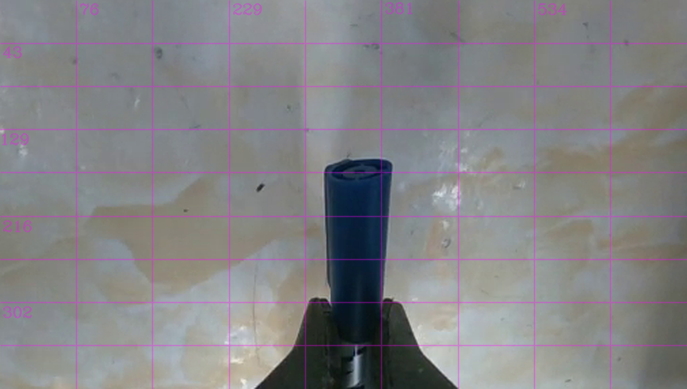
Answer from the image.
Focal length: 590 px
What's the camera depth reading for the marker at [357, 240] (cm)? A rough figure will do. 11 cm
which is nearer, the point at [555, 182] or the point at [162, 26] the point at [162, 26]
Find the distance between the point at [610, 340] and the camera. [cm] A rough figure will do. 19 cm
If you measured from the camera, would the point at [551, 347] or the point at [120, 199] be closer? the point at [120, 199]
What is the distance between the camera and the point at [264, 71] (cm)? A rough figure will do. 13 cm
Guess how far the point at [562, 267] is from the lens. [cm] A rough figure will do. 17 cm
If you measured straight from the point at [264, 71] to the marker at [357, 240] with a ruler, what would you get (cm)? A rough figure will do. 5 cm
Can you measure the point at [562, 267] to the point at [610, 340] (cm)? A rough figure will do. 4 cm
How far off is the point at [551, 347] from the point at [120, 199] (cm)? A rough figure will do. 14 cm
